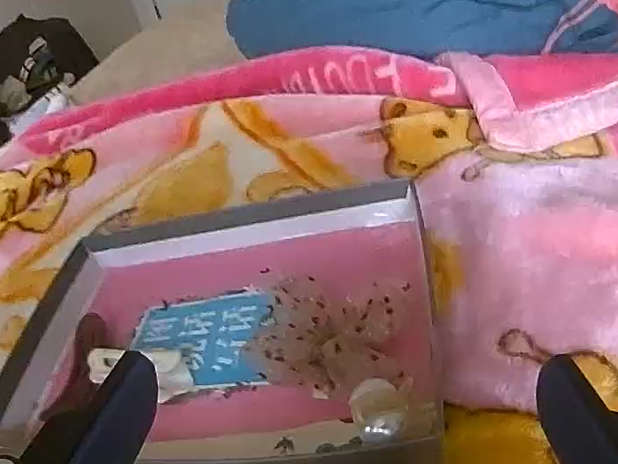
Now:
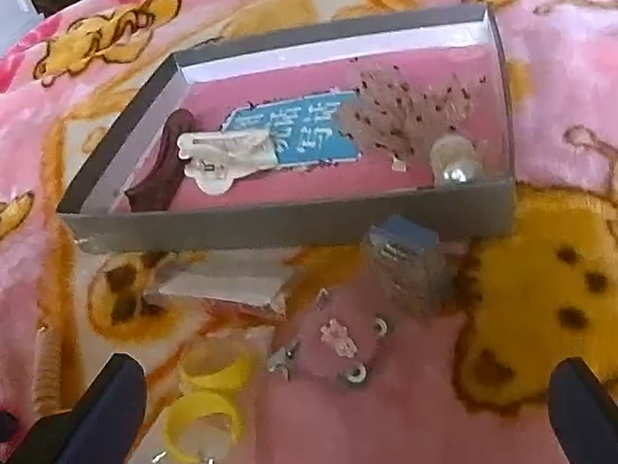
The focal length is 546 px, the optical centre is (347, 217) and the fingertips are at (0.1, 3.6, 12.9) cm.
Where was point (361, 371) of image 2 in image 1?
out of view
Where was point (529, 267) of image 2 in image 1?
out of view
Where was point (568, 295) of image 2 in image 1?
out of view
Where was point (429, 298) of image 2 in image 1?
out of view
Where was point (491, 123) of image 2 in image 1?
[417, 344]
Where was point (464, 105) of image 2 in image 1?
[387, 321]
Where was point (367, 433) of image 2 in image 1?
out of view
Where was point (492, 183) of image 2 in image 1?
[417, 439]
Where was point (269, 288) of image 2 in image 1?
out of view
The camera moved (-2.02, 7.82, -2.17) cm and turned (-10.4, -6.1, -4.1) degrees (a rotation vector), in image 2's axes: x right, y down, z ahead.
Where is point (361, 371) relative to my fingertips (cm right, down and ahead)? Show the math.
In image 1: out of view, so can't triangulate
Estimated depth ≈ 24.2 cm
Right of the camera ≈ 0.6 cm
Down from the camera ≈ 7.0 cm
From the fingertips = (right, down, depth) - fingertips = (0.6, 7.0, 24.2) - (0.1, 3.6, 12.9) = (0.5, 3.4, 11.3) cm
Is that point where the fingertips would close? no
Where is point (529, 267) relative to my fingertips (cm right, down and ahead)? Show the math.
In image 1: out of view, so can't triangulate
Estimated depth ≈ 26.8 cm
Right of the camera ≈ 9.4 cm
Down from the camera ≈ 2.6 cm
From the fingertips = (right, down, depth) - fingertips = (9.4, 2.6, 26.8) - (0.1, 3.6, 12.9) = (9.3, -1.0, 13.9) cm
Is that point where the fingertips would close? no
